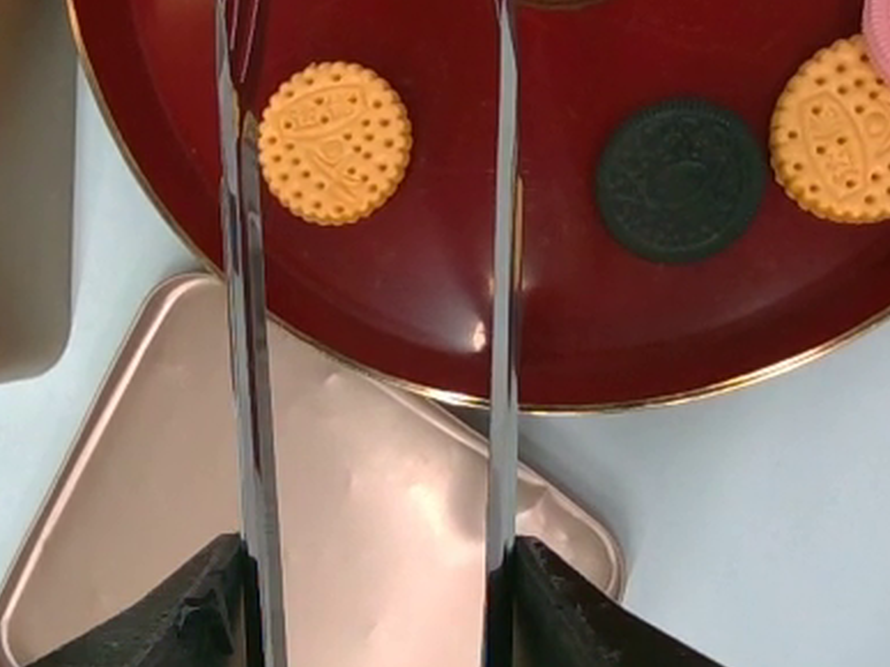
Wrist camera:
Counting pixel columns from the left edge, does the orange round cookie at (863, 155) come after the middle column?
yes
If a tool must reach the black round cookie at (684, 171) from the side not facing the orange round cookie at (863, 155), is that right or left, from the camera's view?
left
